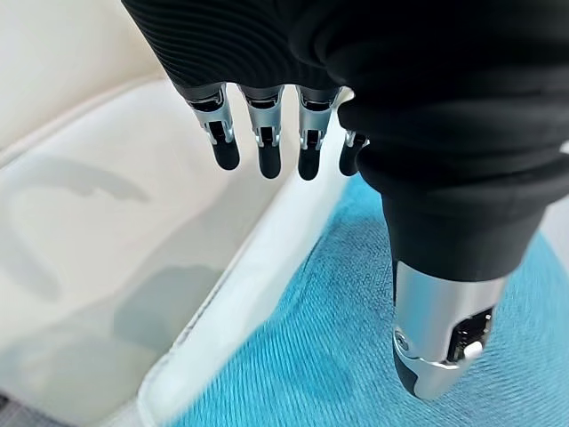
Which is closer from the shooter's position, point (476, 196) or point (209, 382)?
point (476, 196)

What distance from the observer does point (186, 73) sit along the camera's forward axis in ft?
0.29

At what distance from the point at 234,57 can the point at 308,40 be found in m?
0.03

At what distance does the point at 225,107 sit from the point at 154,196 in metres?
0.13

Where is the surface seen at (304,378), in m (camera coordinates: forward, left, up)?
(0.156, -0.008, -0.084)

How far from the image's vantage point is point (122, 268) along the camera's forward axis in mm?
208

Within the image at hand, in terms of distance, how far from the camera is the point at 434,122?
0.04 m

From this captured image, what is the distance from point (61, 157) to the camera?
195 mm

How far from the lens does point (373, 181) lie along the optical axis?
0.06 meters

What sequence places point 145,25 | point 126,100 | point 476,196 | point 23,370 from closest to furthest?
1. point 476,196
2. point 145,25
3. point 23,370
4. point 126,100

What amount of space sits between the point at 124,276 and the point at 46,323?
5.1cm

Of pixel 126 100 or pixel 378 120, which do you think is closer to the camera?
pixel 378 120

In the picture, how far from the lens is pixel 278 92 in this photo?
0.14m

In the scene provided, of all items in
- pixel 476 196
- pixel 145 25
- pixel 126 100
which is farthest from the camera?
pixel 126 100

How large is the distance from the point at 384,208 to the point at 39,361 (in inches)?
8.86

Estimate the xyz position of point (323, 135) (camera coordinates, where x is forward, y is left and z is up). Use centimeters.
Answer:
(16.3, -1.9, 5.5)

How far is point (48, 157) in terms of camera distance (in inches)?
7.46

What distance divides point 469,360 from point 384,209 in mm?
45

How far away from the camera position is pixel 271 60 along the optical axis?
0.08 metres

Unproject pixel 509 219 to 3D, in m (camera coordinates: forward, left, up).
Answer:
(0.049, -0.038, 0.002)

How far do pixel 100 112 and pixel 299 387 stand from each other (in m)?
0.24

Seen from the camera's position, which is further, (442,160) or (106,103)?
(106,103)

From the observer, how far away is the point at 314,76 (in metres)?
0.09
